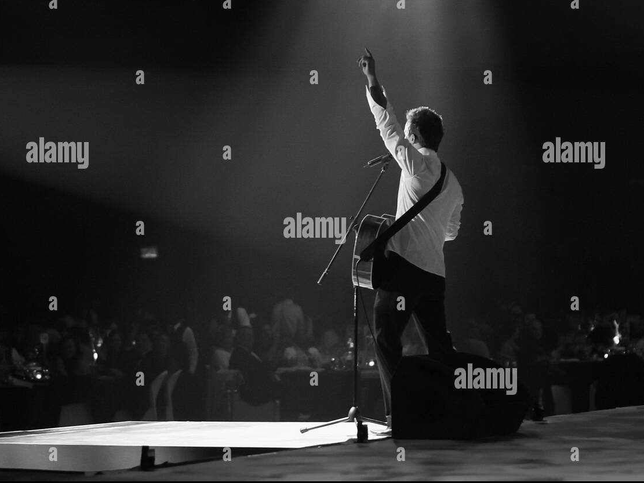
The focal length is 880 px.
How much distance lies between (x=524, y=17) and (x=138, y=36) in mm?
3584

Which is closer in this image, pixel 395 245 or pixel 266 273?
pixel 395 245

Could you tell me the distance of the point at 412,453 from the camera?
318 cm

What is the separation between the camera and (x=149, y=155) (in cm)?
964

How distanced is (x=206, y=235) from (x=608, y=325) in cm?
480

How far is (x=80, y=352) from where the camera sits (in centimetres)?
706

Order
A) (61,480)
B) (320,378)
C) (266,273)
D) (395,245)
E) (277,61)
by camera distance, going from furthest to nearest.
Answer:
1. (266,273)
2. (277,61)
3. (320,378)
4. (395,245)
5. (61,480)

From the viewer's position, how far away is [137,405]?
250 inches

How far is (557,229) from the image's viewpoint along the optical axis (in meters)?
9.51

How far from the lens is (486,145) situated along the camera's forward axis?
9854 mm

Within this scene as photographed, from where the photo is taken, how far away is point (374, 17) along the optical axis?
8.31 m

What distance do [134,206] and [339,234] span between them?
3371 mm

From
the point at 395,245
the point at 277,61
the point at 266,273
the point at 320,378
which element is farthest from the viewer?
the point at 266,273

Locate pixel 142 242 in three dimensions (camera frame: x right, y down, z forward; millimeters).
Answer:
(-2316, 15, 11350)

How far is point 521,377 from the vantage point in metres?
6.61

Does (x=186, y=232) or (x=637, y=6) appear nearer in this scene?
(x=637, y=6)

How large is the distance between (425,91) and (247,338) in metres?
3.76

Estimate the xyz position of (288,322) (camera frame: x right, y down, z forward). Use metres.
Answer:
(-0.32, 0.79, 8.51)

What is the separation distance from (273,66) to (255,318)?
2871 mm

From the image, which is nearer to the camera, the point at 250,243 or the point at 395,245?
the point at 395,245

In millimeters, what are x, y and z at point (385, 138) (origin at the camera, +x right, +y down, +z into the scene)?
(267, -434, 3731)

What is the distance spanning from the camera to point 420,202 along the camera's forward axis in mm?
3725

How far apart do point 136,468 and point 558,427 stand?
6.67 ft
